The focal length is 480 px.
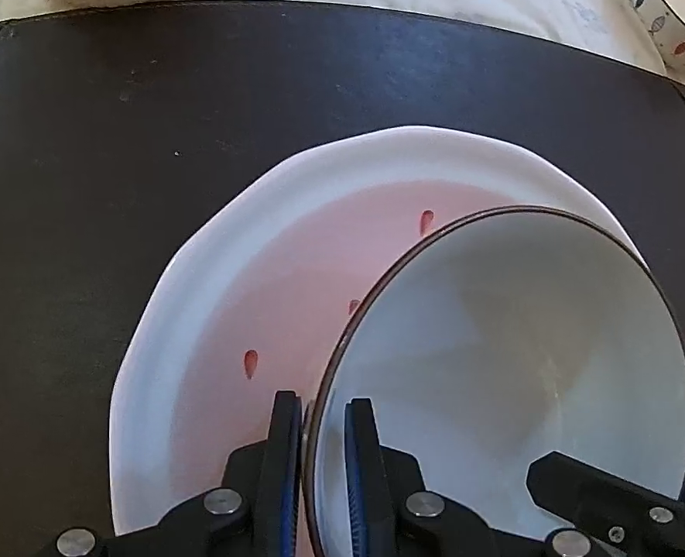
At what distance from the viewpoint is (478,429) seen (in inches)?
5.65

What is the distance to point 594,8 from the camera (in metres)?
0.250

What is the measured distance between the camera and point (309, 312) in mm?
142

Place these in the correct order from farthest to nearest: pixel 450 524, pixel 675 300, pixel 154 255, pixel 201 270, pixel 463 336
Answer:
pixel 675 300 → pixel 154 255 → pixel 463 336 → pixel 201 270 → pixel 450 524

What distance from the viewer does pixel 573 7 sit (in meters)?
0.244

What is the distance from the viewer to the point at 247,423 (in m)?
0.135

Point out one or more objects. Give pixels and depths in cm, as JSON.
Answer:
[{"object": "dark mat", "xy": [47, 228], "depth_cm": 15.0}, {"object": "white bowl", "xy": [512, 383], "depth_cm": 14.5}]

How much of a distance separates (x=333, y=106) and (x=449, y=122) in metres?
0.052

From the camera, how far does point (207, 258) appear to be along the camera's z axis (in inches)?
4.64

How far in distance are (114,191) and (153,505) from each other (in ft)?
0.363

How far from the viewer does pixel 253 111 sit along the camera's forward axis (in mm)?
177

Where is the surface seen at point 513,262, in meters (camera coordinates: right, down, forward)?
(0.046, -0.005, 0.124)

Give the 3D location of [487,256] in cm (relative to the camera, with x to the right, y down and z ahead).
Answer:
(3.8, -0.6, 12.1)

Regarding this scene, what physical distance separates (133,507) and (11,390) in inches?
3.02

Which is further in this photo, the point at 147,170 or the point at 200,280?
the point at 147,170

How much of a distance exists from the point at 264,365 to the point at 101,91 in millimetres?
127

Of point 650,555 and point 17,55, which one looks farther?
point 17,55

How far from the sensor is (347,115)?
0.187 m
